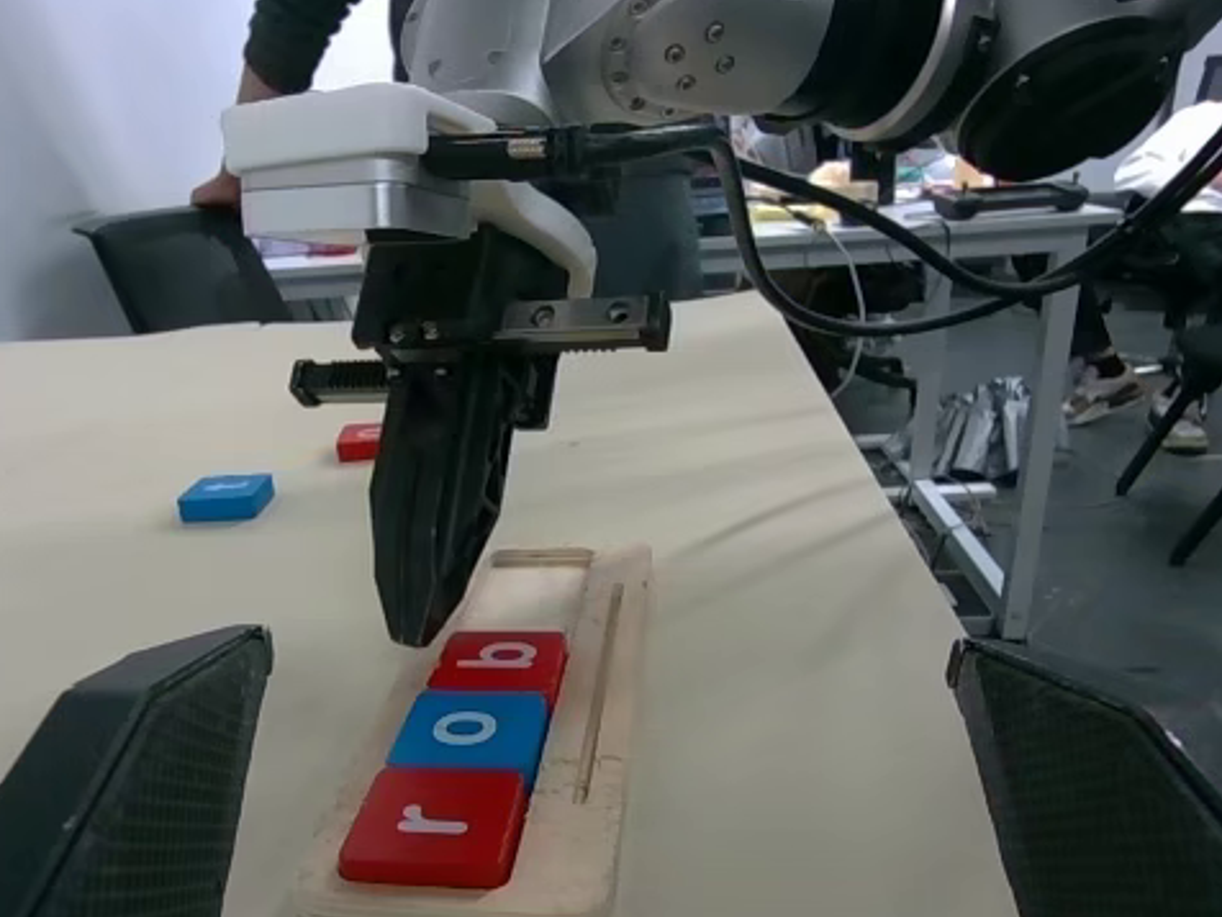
1. I'm about to grab the red block at [432, 828]. How wide is it?
[A] 31 millimetres
[B] 57 millimetres
[C] 17 millimetres
A
2. Give me the range from the camera to the red block at [432, 828].
[A] 96 millimetres
[B] 705 millimetres
[C] 187 millimetres
[D] 363 millimetres
C
3. Measure the straight-line distance from the blue block at [222, 497] to the red block at [432, 828].
[A] 156 millimetres
[B] 227 millimetres
B
